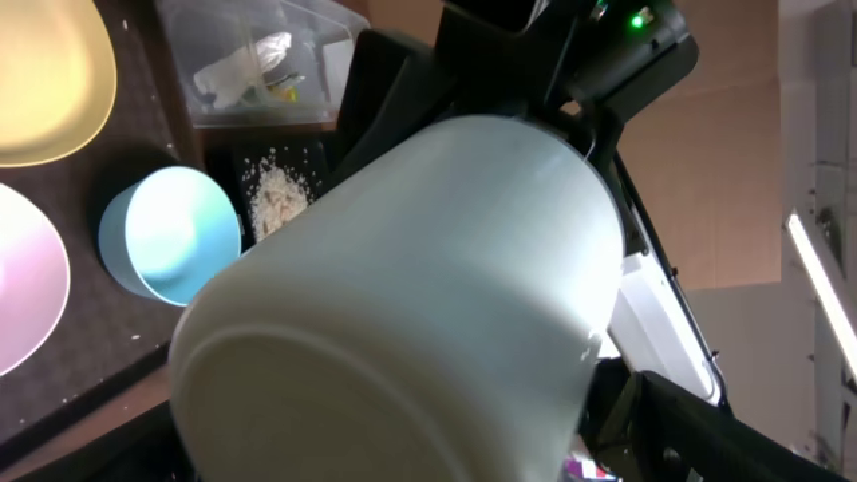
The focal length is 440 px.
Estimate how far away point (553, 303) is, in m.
0.070
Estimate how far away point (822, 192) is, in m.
3.028
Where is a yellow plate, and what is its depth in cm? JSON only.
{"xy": [58, 62], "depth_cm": 32.3}
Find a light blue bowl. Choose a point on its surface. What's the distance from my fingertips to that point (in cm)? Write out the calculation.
Where the fingertips would meet: at (427, 395), depth ≈ 9.5 cm
Light blue bowl: at (168, 229), depth ≈ 39.9 cm
Forward = object depth − fingertip depth = 39.9 − 9.5 = 30.4 cm
Right of the fingertips ≈ -24.3 cm
Down from the fingertips ≈ -4.5 cm
Distance = √(forward² + right² + down²) = √(30.4² + (-24.3)² + (-4.5)²) = 39.2 cm
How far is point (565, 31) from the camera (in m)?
0.151
